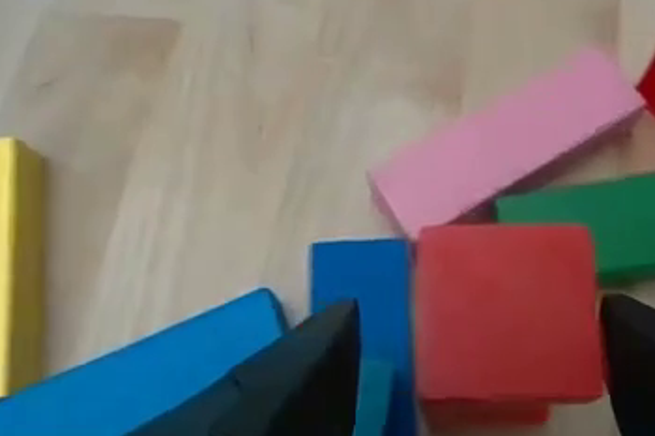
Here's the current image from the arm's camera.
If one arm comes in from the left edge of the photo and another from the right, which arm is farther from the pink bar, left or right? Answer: left
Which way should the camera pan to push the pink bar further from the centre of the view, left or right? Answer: left
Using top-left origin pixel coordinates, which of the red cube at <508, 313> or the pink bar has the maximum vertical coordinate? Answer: the red cube
